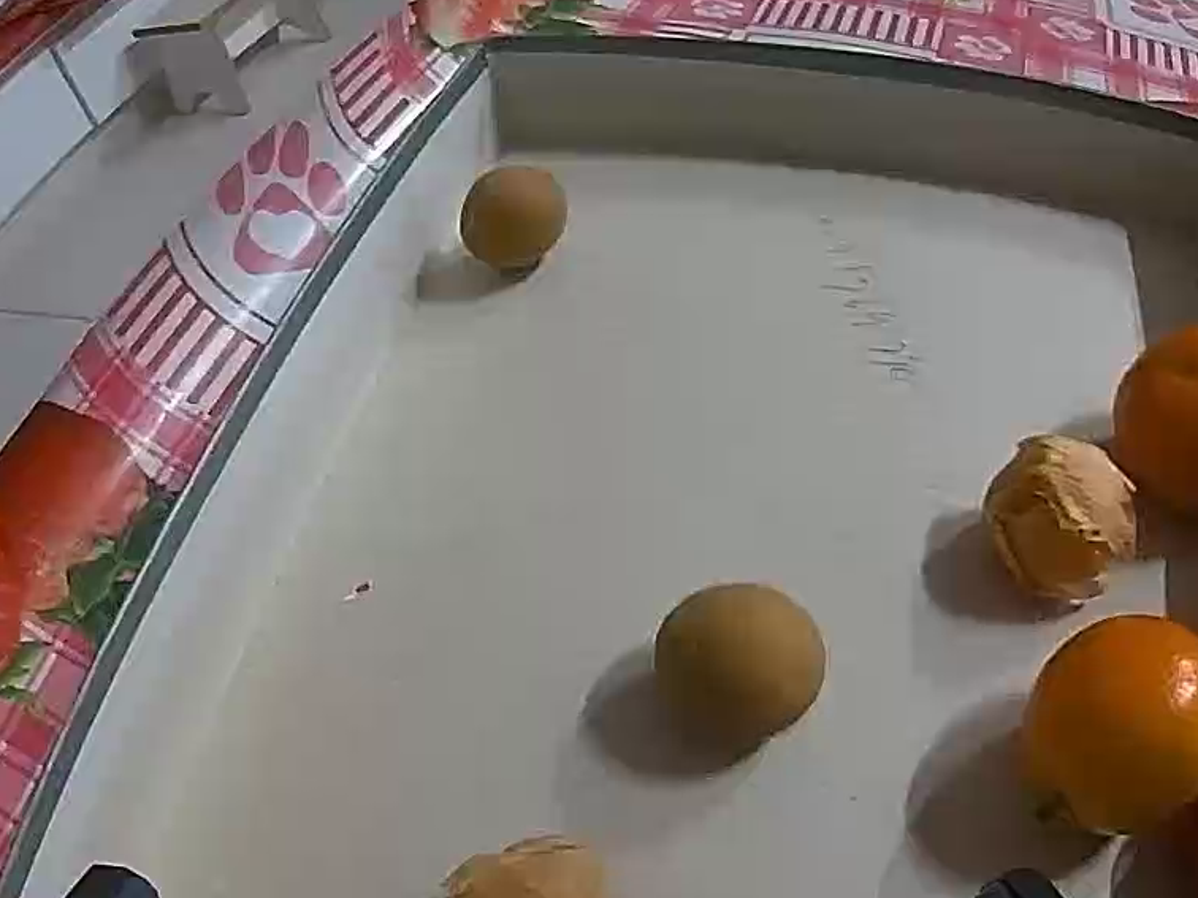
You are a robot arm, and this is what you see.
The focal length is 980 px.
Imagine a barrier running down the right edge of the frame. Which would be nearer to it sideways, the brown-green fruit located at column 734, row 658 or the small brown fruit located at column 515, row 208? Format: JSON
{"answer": "the brown-green fruit"}

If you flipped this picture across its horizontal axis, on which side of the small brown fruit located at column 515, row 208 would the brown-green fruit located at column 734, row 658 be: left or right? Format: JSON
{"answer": "right"}

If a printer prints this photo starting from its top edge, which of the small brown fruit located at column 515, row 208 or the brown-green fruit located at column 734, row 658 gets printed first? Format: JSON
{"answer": "the small brown fruit"}

